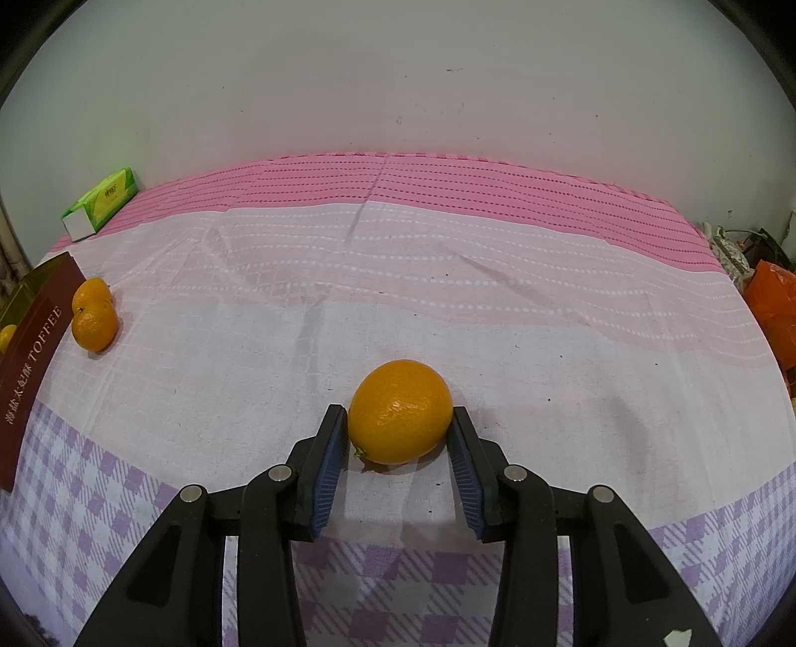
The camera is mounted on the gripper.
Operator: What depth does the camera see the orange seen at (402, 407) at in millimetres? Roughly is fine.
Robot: 95 mm.
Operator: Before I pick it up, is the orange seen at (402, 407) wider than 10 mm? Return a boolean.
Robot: True
